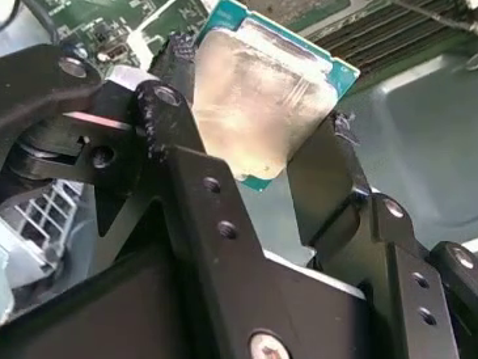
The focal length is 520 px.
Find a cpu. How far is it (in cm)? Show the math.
Position in the image: (262, 101)
Edges: (194, 65), (311, 132)
Size in pixels = √((311 − 194)² + (132 − 65)²) = 135 px
Actual size ≈ 3.9 cm
Depth = focal length × actual size ÷ size in pixels = 520 × 3.9 ÷ 135 = 15.0 cm
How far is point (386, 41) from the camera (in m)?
0.32
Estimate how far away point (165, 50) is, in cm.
13.8
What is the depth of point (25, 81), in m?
0.09
